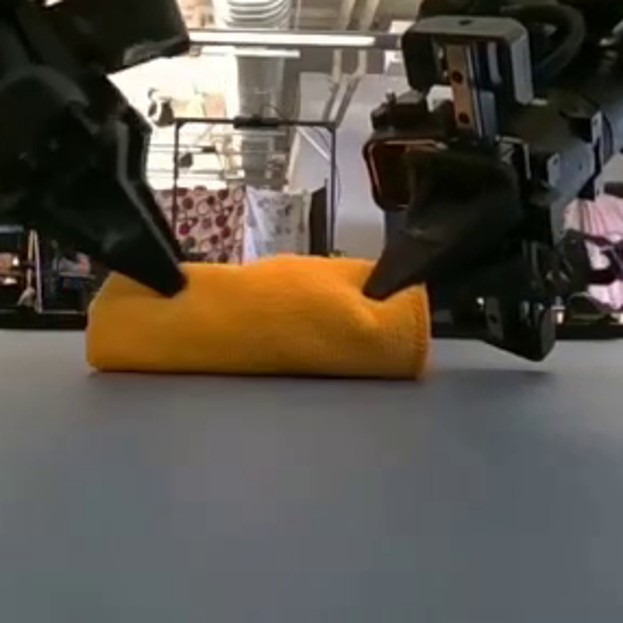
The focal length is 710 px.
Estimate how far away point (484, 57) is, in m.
0.303
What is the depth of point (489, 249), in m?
0.343
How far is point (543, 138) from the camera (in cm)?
33.5
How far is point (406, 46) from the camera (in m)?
0.318
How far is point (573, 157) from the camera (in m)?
0.339
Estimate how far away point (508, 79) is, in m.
0.279
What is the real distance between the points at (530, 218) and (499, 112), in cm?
6.5
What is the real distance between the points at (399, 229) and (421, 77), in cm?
7.4
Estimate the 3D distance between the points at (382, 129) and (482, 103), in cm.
7.7
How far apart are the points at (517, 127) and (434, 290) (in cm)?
9.2
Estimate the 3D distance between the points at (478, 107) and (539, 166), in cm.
3.9
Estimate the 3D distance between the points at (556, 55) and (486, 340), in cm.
16.7
